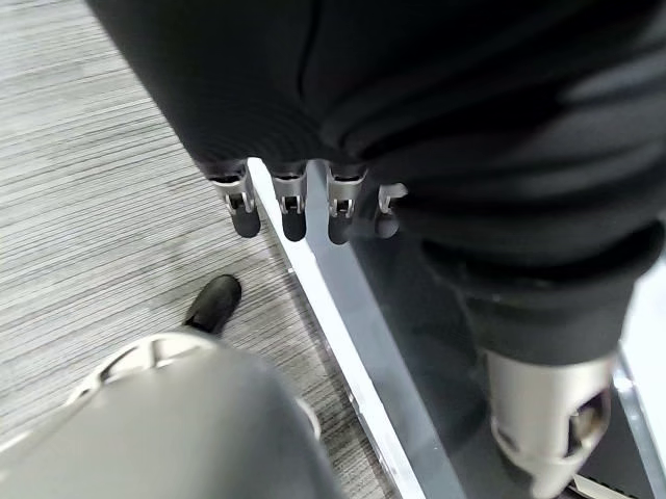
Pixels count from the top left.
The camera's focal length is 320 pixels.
Okay, how far behind the surface at <214, 130> does the surface at <286, 178> sit, in m? -> 0.069 meters
Okay, how far behind the surface at <368, 164> does the surface at <14, 80> sit, in m? -> 0.441 meters
Okay, how far behind the surface at <329, 31> does the surface at <91, 210> sit, in m? -> 0.499 meters
what is distance of the surface at <368, 139> to the camera
I need it in m. -> 0.065 meters
If you measured straight from the surface at <368, 139> to the surface at <14, 80> with a ruler, what would you get, in m? -> 0.754 meters
How far do you reckon the surface at <214, 130> is from the surface at <91, 210>, in m? -> 0.610 meters
